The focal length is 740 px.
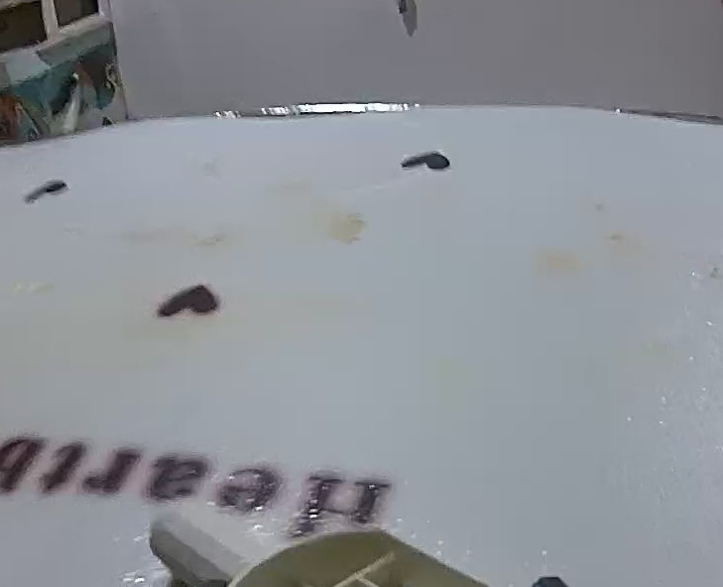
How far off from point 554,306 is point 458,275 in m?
0.046

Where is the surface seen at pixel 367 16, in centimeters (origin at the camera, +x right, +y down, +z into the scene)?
(0.7, -46.4, 117.0)

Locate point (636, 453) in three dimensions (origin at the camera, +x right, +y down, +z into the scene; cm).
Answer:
(8.3, 4.7, 20.8)

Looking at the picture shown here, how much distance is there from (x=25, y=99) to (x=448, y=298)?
1.011m

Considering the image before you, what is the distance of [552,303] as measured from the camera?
282 millimetres

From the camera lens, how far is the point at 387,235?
34.5 cm

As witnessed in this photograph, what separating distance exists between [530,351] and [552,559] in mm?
93

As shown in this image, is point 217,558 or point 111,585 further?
point 111,585

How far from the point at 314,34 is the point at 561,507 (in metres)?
1.138

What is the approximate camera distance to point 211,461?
0.743 feet

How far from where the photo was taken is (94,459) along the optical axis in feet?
0.766

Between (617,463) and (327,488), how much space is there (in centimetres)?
8.7

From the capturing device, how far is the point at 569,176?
38.3 centimetres

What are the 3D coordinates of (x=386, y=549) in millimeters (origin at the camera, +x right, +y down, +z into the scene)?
(4, 47, 130)

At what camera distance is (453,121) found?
1.539 ft

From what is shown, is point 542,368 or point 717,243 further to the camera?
point 717,243

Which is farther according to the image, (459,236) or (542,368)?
(459,236)

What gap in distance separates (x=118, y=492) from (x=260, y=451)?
0.048 m

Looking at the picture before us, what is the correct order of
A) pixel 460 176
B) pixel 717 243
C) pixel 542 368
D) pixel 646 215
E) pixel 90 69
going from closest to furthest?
pixel 542 368, pixel 717 243, pixel 646 215, pixel 460 176, pixel 90 69

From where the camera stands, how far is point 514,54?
3.726 ft

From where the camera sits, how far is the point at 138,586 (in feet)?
0.609

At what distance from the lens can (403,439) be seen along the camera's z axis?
22.6 centimetres

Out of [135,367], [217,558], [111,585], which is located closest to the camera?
[217,558]
